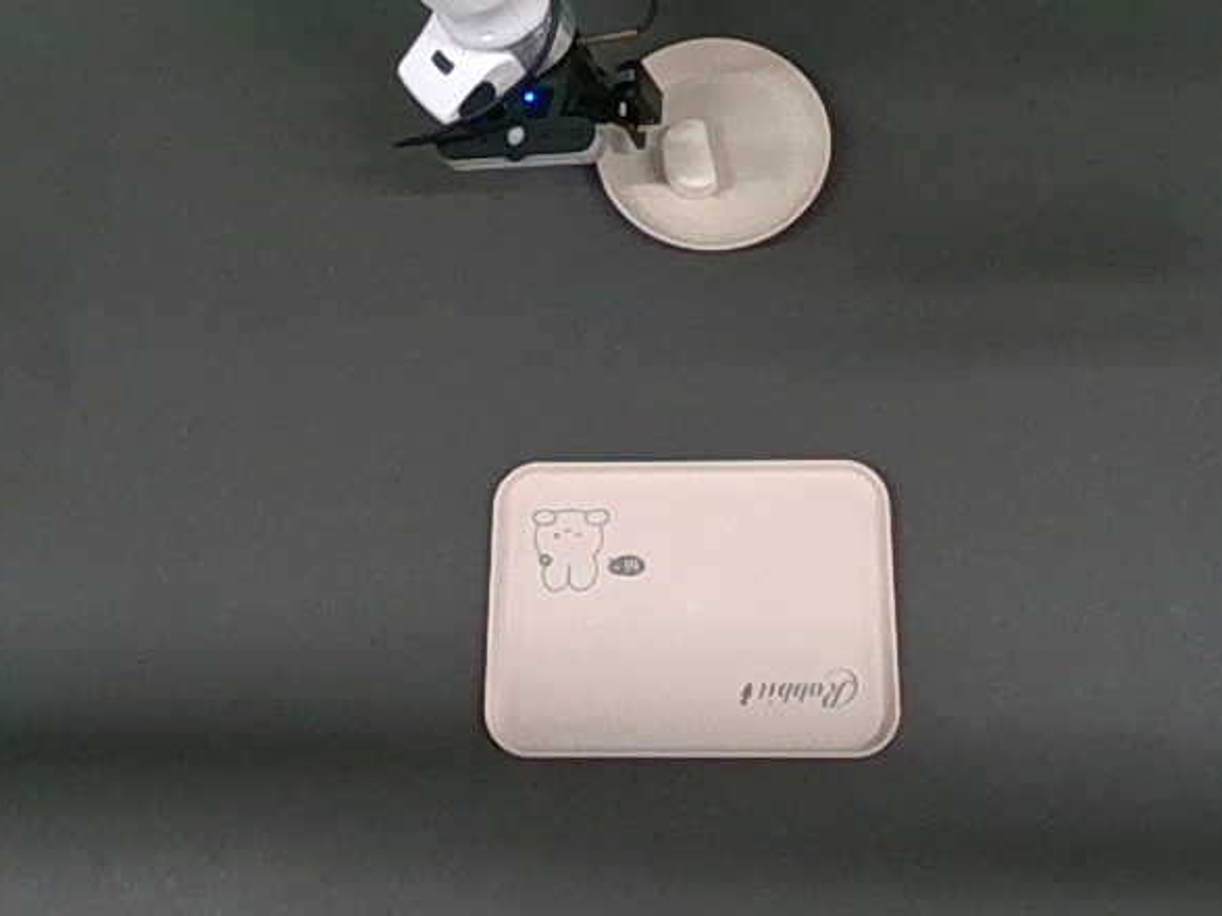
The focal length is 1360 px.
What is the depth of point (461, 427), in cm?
108.5
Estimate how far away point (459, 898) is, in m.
0.964
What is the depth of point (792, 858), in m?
0.964
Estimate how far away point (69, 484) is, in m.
1.080
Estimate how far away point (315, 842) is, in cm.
98.3
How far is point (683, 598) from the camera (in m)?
1.030
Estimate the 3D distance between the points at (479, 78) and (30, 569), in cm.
53.3
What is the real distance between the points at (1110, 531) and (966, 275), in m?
0.230
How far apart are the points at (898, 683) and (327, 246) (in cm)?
57.9
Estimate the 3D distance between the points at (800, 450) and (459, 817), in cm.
37.2
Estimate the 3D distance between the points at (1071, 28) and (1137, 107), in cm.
9.2
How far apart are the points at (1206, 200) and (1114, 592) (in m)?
0.338
